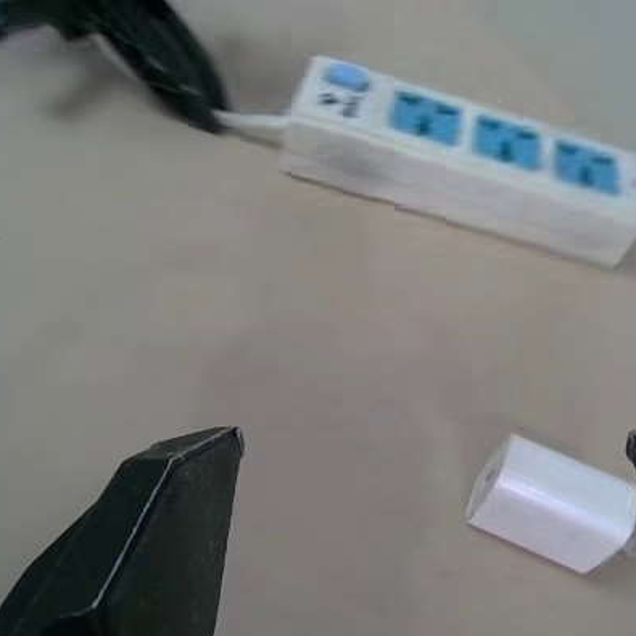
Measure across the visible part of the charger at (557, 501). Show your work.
True span ≈ 3.5 cm
Endpoints: (535, 553), (575, 460)
Apparent span = sqrt((575 - 535)^2 + (553 - 460)^2) = 101 px
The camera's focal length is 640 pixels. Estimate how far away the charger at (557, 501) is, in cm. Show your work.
Distance from the camera = focal length * true span / apparent span = 640 * 3.5 / 101 = 22.2 cm
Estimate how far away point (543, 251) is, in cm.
33.0
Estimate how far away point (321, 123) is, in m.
0.294
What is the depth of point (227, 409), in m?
0.232
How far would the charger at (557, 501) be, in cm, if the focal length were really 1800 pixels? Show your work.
Distance from the camera = focal length * true span / apparent span = 1800 * 3.5 / 101 = 62.4 cm
